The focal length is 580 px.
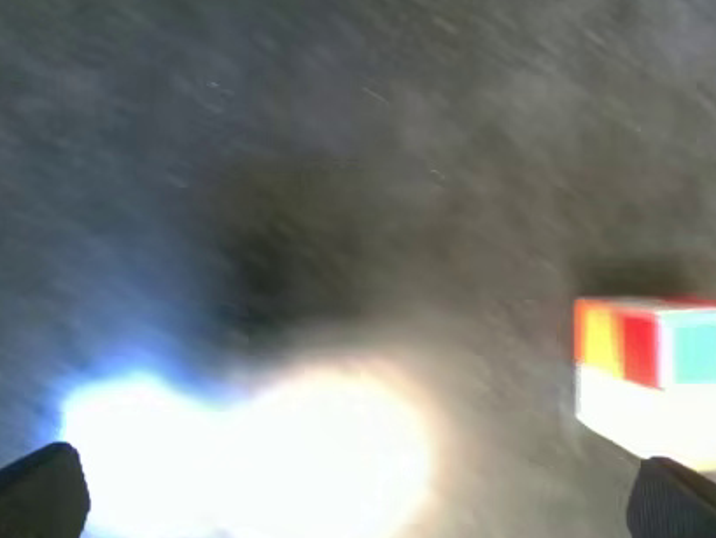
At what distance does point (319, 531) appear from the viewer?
21.2 centimetres

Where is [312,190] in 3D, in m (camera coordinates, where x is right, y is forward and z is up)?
(-0.017, 0.211, 0.029)

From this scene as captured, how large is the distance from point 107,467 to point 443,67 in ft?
0.62

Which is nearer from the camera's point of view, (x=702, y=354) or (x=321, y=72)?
(x=702, y=354)

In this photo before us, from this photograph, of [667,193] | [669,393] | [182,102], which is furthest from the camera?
[667,193]

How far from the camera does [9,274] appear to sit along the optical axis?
0.20 metres

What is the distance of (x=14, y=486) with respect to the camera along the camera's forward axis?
0.254ft

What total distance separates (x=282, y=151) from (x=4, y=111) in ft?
0.31

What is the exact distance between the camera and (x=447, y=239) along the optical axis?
219 mm

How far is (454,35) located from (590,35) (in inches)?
2.20

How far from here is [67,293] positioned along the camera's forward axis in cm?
19.8

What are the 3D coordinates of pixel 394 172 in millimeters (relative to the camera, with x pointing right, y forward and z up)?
(14, 216, 36)

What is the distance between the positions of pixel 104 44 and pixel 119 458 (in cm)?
14.4

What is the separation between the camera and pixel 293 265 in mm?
210

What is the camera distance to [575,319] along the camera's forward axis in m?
0.23

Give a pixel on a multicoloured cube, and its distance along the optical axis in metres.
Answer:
(692, 379), 0.181 metres

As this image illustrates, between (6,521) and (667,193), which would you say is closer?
(6,521)

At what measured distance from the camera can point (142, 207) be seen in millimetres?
201
